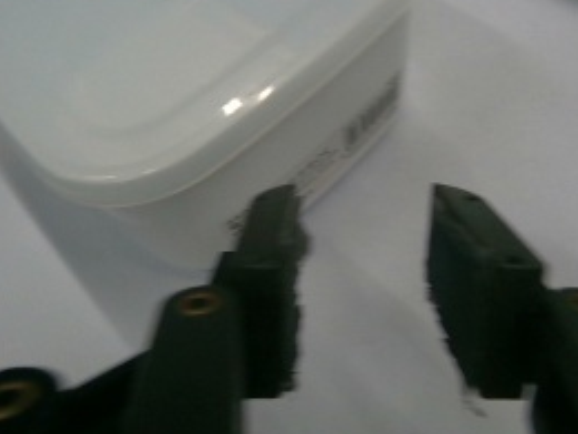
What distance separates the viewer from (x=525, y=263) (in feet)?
0.229

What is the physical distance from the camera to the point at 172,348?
6.2 cm

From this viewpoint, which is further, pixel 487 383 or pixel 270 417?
pixel 270 417

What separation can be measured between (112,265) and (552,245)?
13.9cm

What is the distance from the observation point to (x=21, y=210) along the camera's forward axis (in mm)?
181

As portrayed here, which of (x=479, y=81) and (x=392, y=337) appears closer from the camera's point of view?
(x=392, y=337)

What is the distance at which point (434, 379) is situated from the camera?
0.130 meters

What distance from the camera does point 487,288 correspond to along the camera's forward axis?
7.0 centimetres

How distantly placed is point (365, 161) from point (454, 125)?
3.4cm

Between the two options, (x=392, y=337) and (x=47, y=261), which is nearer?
(x=392, y=337)

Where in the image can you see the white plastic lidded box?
[187, 54]

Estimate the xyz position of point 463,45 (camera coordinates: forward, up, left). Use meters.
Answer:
(0.179, 0.066, -0.067)

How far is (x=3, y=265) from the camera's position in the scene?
0.172m

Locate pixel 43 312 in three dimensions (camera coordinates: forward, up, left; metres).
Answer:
(0.161, -0.030, 0.078)

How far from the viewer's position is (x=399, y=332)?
138mm

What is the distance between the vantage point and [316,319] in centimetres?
14.4

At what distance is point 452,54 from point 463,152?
0.147ft
